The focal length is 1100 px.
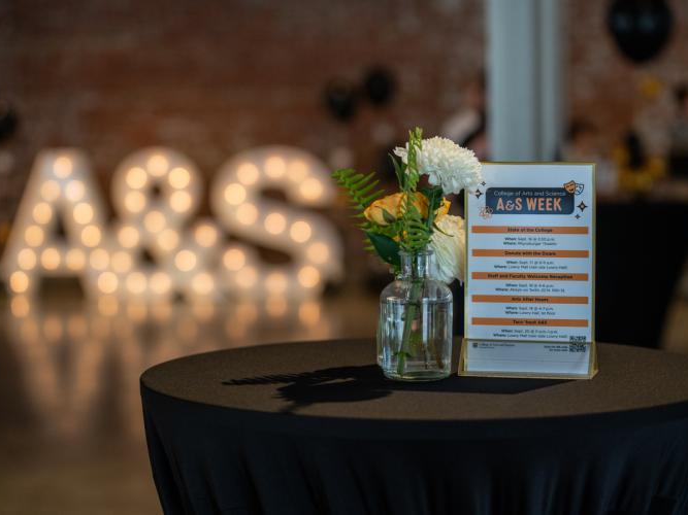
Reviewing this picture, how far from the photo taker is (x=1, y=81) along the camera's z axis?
1178 centimetres

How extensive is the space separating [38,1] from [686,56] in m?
6.70

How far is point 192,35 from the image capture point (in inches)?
449

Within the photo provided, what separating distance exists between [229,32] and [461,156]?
977 cm

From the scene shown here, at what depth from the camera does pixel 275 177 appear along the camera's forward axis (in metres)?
10.8

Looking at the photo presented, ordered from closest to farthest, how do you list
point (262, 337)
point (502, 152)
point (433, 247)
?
1. point (433, 247)
2. point (502, 152)
3. point (262, 337)

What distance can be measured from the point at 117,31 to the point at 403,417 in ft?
34.7

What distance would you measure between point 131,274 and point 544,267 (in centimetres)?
895

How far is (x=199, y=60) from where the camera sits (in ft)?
37.5

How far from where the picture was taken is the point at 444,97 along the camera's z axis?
1093 centimetres

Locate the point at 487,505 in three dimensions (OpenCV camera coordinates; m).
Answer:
(0.22, 0.38, 1.69)

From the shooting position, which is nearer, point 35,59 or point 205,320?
point 205,320

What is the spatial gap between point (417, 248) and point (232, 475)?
1.68ft

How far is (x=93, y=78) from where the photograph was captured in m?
11.7

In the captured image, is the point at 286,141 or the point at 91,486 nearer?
the point at 91,486

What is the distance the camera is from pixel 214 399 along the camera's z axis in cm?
182

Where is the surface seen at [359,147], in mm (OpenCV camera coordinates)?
(157, -1111, 11085)

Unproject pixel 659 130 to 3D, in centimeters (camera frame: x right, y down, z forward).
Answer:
(293, -118, 1014)

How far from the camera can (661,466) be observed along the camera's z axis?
1.78 metres

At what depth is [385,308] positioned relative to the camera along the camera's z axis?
1.97 metres

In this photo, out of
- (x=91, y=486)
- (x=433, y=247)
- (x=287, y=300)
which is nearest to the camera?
(x=433, y=247)

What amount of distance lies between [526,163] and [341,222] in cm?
920

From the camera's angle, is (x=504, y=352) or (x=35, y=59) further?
(x=35, y=59)
